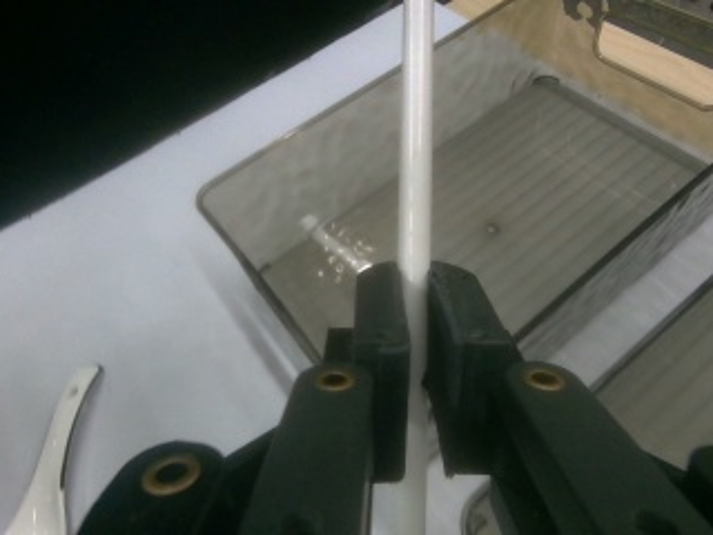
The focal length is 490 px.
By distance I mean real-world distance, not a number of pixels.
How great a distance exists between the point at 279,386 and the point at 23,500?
0.139m

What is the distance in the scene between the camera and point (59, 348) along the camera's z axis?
29.4cm

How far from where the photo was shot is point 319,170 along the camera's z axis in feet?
0.911

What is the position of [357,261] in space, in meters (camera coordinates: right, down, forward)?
(0.001, -0.003, 0.289)

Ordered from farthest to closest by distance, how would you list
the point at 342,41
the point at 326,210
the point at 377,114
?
the point at 342,41
the point at 326,210
the point at 377,114

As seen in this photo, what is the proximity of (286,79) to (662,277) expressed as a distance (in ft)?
1.017

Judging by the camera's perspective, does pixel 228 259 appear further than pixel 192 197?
No

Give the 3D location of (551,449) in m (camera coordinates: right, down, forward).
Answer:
(0.022, 0.021, 0.054)

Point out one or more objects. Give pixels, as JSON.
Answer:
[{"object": "long white chopstick", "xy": [413, 143]}]

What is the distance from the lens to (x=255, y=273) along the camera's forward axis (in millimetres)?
204

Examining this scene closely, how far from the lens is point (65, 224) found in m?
0.350

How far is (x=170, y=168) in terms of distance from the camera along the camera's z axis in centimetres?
36.4

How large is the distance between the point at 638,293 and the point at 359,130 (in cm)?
17.5

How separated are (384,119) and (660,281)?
0.176 metres

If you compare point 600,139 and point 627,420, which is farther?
point 600,139

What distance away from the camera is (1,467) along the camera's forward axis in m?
0.260

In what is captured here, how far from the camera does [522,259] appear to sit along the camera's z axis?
0.271 metres

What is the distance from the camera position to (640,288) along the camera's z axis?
9.88 inches
